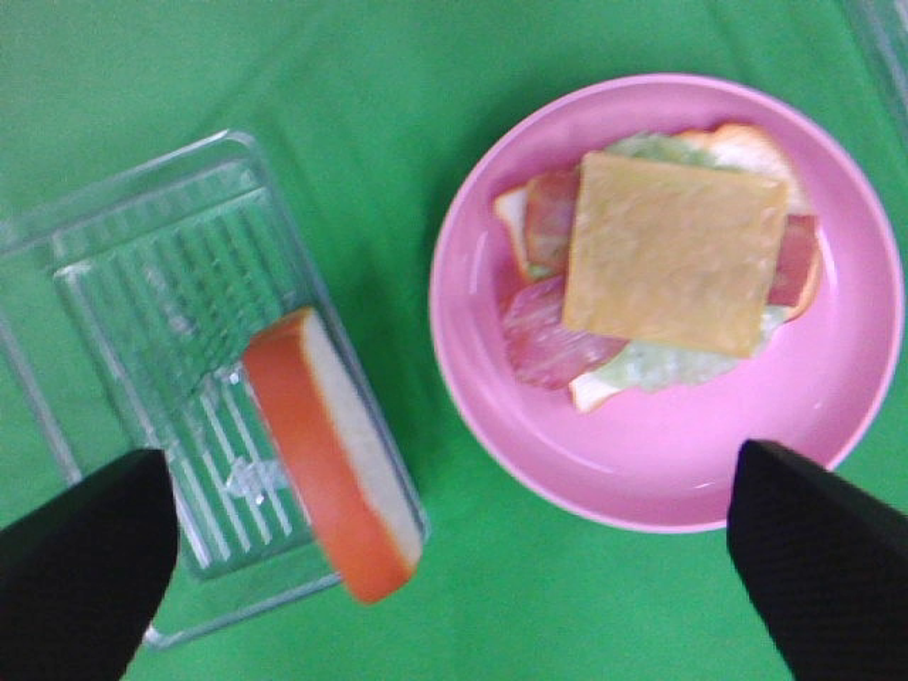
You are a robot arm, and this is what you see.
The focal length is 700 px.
I need to move sideways to line up with the bread slice seen at 348,485, and the move is 2.9 centimeters left.
The lateral move that lines the hand up with the round pink plate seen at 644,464 is 9.6 centimeters right.
The left-right offset of the bacon seen at 546,353 with respect to the end effector is 4.6 centimeters right.
The forward offset of the yellow cheese slice seen at 676,241 from the gripper's fingertips along the gripper's axis is 19.4 centimeters.
The horizontal offset in the image from the tool tip to the yellow cheese slice seen at 676,241 is 10.1 centimeters right.
Depth-wise, along the approach, the round pink plate lies in front of the fingers by 18.6 centimeters.
